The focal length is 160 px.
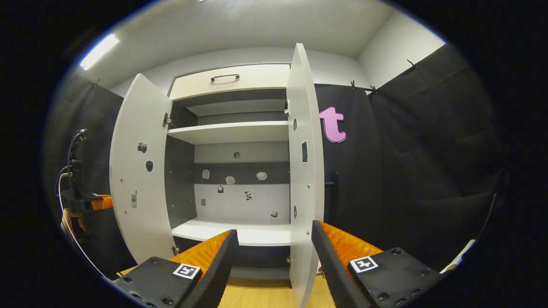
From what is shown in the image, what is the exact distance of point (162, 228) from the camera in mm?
186

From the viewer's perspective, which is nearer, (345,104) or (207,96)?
(207,96)

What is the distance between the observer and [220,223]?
30.0 cm

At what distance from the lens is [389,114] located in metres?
0.450

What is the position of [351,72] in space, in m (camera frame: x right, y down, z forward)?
(0.662, -0.808, 1.030)

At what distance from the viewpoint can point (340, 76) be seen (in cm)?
99.2

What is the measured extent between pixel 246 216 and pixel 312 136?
0.315 meters

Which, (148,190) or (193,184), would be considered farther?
(193,184)

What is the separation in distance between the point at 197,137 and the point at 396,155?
0.596 meters

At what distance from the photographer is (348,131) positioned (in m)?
0.490

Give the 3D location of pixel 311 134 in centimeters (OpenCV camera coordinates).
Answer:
(2.8, -1.7, 11.4)

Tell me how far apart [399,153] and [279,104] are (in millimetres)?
440

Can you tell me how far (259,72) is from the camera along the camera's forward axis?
0.878 ft

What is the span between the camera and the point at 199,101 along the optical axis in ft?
0.942

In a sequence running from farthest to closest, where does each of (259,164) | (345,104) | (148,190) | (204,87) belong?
(345,104), (259,164), (204,87), (148,190)

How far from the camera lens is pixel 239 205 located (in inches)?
13.76

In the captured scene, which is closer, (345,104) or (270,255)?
(270,255)

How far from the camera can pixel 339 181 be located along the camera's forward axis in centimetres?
44.8

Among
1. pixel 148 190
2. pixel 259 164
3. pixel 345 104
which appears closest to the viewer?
pixel 148 190

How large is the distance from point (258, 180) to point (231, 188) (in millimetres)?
70

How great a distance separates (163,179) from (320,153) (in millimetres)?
268

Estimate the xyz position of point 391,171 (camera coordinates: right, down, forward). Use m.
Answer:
(0.409, 0.061, 0.418)

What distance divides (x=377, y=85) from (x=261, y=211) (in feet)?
4.225
